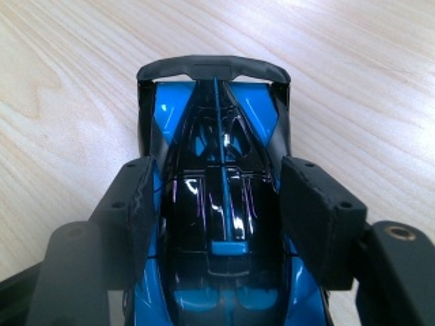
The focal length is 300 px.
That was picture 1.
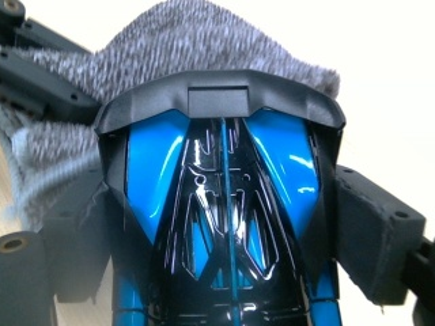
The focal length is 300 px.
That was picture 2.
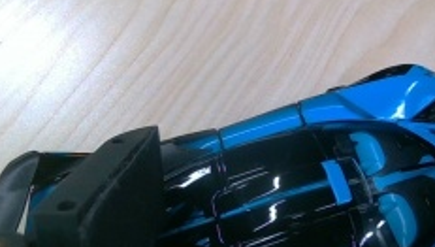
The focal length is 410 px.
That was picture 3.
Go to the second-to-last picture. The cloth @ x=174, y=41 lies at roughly 0.118 m from the camera.
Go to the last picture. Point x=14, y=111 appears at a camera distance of 0.172 m.
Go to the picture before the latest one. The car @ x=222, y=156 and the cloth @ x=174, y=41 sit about 0.066 m from each other.
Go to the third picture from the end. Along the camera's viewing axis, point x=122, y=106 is 0.158 m out.
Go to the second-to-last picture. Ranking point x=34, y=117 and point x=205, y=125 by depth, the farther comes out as point x=34, y=117.
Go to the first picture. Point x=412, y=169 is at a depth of 0.155 m.
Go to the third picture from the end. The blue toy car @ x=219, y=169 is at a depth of 0.092 m.
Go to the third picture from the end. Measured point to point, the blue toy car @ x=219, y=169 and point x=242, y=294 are 0.036 m apart.
